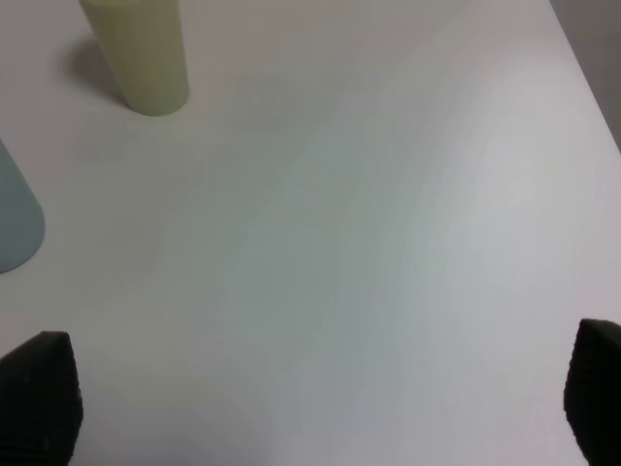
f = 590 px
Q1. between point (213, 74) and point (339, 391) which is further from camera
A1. point (213, 74)

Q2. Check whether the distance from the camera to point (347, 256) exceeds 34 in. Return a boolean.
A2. false

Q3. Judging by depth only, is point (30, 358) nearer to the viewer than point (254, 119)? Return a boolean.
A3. true

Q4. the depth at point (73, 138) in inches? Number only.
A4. 18.5

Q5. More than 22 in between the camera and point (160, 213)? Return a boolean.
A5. false

